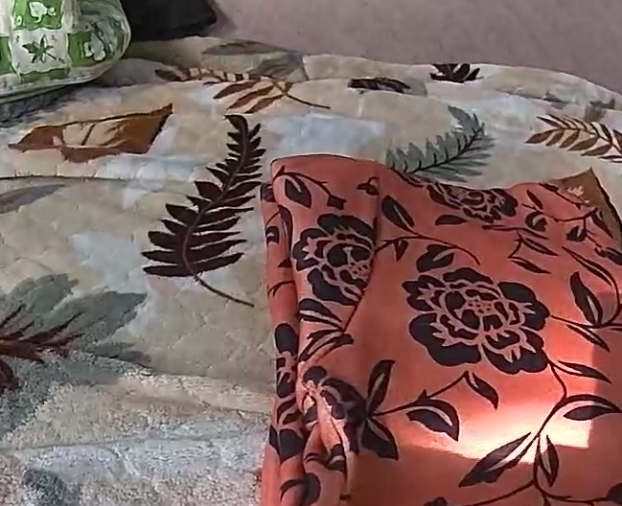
Going straight from the surface at (x=347, y=58) to the surface at (x=435, y=130) covers 160 millimetres.
Seen from the camera, the surface at (x=11, y=160) lies at a depth of 422 millimetres.
Seen from the camera, the surface at (x=538, y=345) lies at a depth of 270 millimetres.
The range from the camera to the surface at (x=169, y=396) is 273 millimetres.
Relative to the camera, the surface at (x=101, y=499) sits at a depth of 224 millimetres.
The surface at (x=347, y=58) is more remote from the camera than the surface at (x=435, y=130) by 101 millimetres.
The surface at (x=236, y=175) appears at a camera distance of 446 millimetres.
The 3D distance between the surface at (x=236, y=175) and the surface at (x=101, y=499) comes to 278 millimetres.
